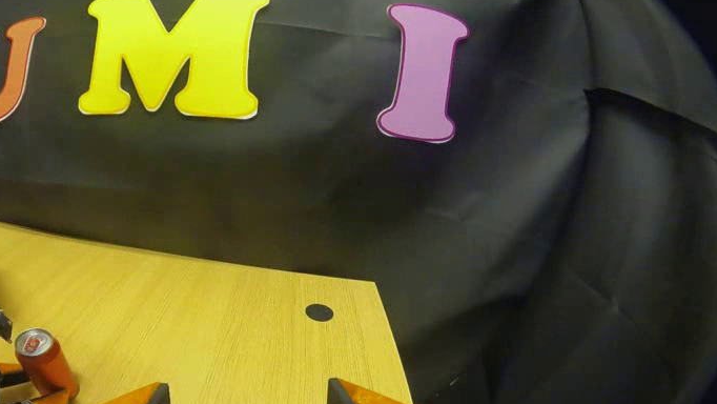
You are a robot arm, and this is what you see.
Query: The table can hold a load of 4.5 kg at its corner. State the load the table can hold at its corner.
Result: 4.5 kg
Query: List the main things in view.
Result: There is a drink can, a light wooden table, large colourful letters, a black backdrop and some orange and black gripper parts.
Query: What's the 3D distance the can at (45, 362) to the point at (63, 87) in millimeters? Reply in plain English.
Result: Roughly 593 millimeters.
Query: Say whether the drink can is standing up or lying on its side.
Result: The can is roughly upright, leaning a little in the view.
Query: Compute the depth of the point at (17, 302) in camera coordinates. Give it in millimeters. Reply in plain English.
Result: Looks like 334 millimeters.
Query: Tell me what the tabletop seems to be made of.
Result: It seems to be made of wood or a wood-look laminate.
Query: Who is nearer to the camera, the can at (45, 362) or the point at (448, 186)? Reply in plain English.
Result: The can at (45, 362), I think.
